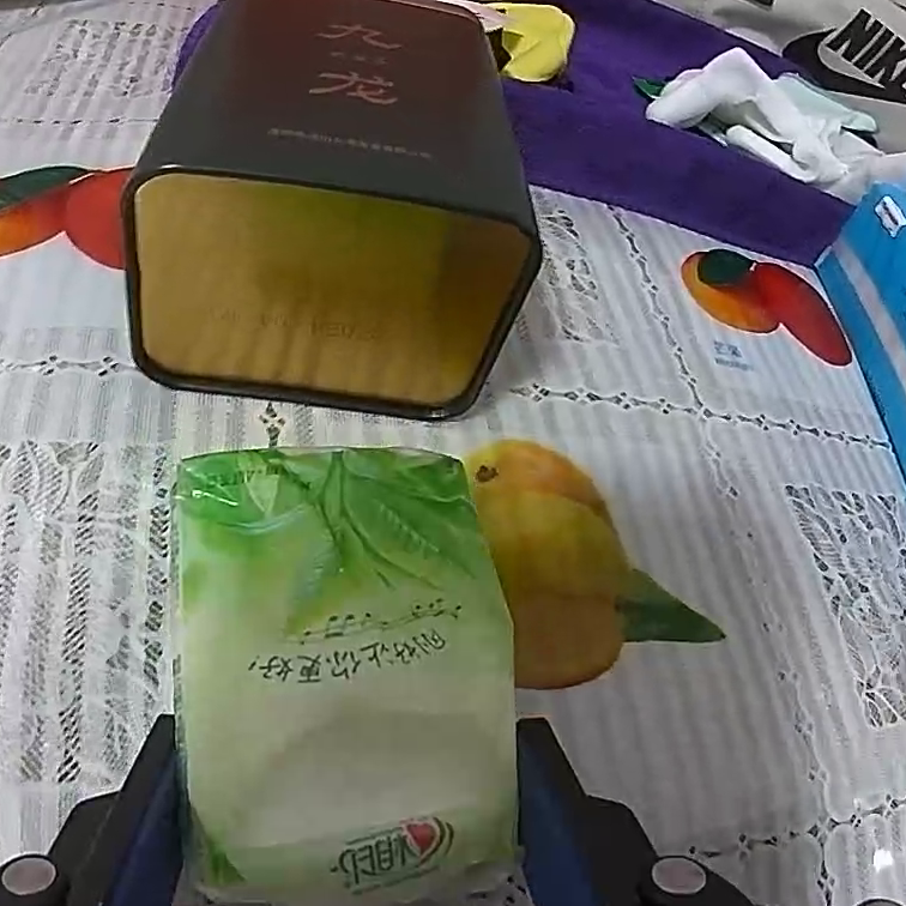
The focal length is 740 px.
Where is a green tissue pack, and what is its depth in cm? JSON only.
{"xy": [346, 680], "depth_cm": 10.8}
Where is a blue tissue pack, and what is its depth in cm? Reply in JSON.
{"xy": [905, 296], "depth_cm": 20.3}
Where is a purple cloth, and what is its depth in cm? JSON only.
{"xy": [586, 139], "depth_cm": 22.1}
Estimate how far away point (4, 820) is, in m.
0.116
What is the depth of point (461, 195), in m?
0.124
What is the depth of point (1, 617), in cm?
13.5
